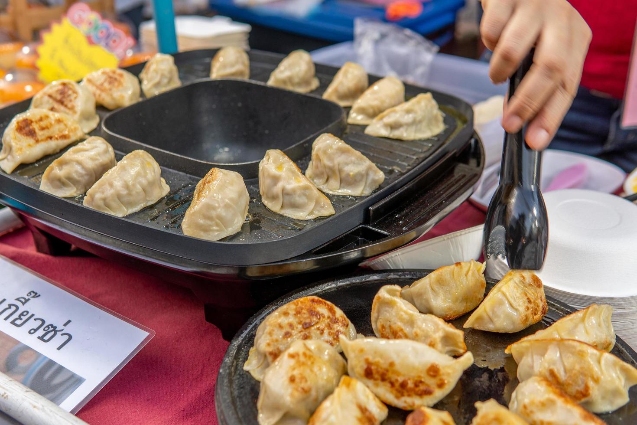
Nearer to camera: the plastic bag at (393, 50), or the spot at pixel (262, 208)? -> The spot at pixel (262, 208).
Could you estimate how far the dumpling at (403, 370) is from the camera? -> 57.9 centimeters.
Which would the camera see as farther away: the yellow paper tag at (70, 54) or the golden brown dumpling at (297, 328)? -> The yellow paper tag.
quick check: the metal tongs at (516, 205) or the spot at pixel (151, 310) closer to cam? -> The metal tongs at (516, 205).
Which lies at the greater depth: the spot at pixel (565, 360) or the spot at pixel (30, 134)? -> The spot at pixel (30, 134).
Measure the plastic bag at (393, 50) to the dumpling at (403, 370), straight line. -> 90.0 centimeters.
